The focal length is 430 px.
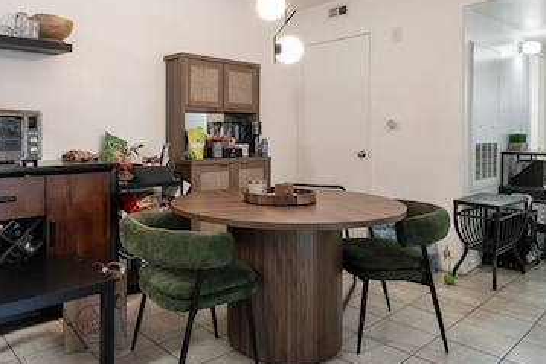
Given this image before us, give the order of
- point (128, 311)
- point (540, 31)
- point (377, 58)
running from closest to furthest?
point (128, 311) → point (377, 58) → point (540, 31)

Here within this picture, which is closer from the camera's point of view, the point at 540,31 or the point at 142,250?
the point at 142,250

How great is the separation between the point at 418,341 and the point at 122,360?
1717 millimetres

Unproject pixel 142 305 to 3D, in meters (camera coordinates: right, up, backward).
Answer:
(-0.78, -0.72, -2.49)

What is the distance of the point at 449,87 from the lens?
13.2 feet

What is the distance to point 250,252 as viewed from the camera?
2378 mm

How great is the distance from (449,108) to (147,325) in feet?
10.3

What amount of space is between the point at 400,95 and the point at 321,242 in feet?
8.21

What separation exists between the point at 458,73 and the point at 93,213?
3.31 m

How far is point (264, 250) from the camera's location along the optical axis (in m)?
2.33

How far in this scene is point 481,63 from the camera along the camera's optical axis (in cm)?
428

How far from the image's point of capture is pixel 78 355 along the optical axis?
92.8 inches

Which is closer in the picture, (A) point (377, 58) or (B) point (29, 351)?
(B) point (29, 351)

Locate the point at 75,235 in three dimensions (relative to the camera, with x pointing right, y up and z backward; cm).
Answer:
(-133, -36, -274)

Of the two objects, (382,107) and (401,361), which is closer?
(401,361)

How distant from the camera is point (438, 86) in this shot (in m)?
4.09

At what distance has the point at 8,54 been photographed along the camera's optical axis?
2.77 meters

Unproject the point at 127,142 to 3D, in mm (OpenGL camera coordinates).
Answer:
(-1277, 347, -3552)

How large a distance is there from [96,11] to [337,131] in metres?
2.79

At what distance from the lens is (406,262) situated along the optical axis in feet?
8.43

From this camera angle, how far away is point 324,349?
2.44 metres

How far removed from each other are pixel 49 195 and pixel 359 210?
1.90 meters

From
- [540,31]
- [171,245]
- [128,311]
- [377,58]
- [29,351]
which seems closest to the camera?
[171,245]
